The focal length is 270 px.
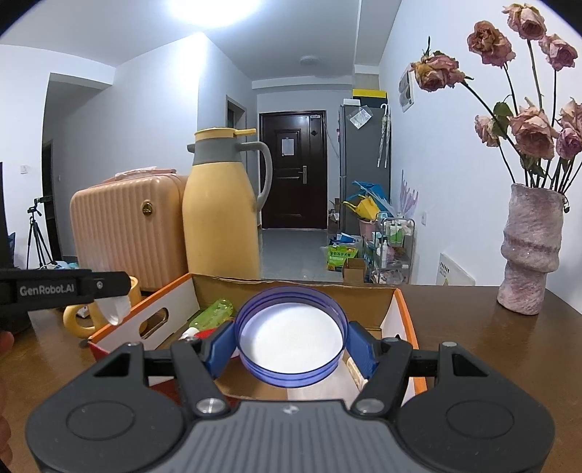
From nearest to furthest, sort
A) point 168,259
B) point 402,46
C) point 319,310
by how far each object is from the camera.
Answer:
1. point 319,310
2. point 168,259
3. point 402,46

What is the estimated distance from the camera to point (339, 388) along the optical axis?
223mm

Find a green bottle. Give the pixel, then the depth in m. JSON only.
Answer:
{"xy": [212, 313], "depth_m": 0.378}

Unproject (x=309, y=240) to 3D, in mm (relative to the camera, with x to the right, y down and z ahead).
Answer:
(259, -342, 4140)

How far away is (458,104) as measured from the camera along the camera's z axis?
957mm

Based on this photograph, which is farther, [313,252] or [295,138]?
[295,138]

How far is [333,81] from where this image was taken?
12.022 ft

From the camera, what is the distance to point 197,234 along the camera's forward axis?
44.7cm

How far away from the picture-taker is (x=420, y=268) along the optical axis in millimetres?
1723

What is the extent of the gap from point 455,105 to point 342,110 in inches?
73.07

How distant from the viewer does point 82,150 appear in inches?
104.29

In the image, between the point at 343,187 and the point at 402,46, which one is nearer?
the point at 402,46

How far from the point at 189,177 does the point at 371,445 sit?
48.6 cm

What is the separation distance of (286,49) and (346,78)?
1.32 meters

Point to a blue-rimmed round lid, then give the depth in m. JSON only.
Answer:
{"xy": [290, 338], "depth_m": 0.144}

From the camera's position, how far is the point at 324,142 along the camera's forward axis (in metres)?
4.23

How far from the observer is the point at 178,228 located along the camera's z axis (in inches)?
18.39

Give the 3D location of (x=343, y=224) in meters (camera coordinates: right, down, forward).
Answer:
(0.592, -0.442, 3.040)

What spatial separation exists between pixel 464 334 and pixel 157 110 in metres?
3.23

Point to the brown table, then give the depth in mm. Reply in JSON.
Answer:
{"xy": [491, 349], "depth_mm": 303}
